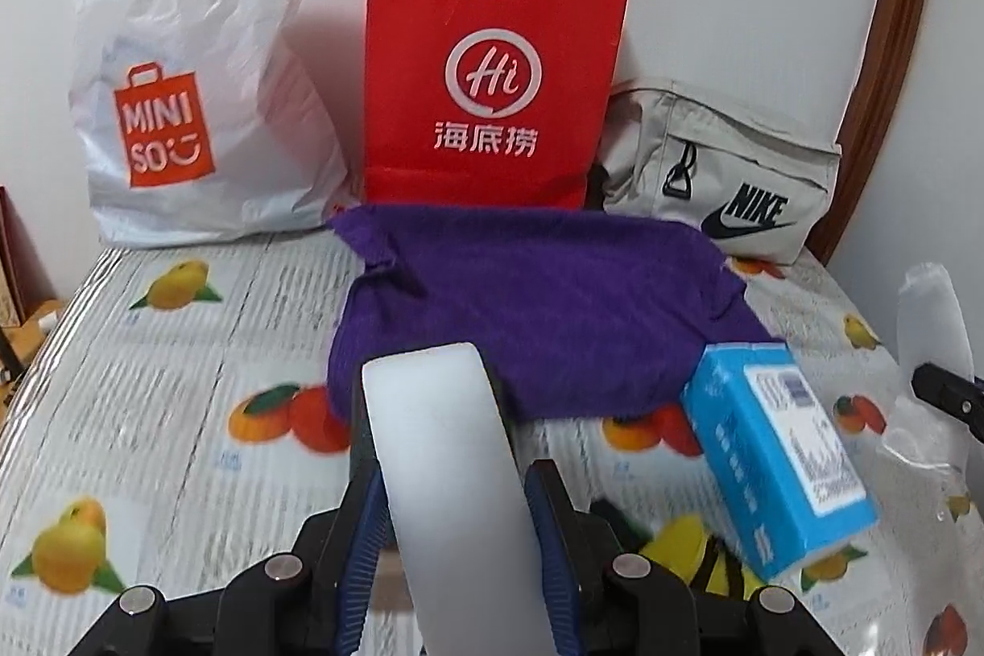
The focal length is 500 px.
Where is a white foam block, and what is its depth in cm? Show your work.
Position in the image: (460, 517)
Edges: (395, 533), (525, 501)
Span in pixels = sqrt((525 - 395)^2 + (533 - 501)^2) = 134 px
Physical span: about 2.9 cm
Distance from the camera = focal length * physical span / span in pixels = 500 * 2.9 / 134 = 10.8 cm
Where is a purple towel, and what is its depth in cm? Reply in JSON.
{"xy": [590, 313], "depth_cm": 40.0}
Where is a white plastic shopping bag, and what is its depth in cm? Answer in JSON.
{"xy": [205, 131], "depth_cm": 31.7}
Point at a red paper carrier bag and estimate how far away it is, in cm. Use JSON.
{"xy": [492, 51], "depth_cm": 37.4}
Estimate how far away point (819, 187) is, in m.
0.48
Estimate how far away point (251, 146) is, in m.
0.34
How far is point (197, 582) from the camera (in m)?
0.21
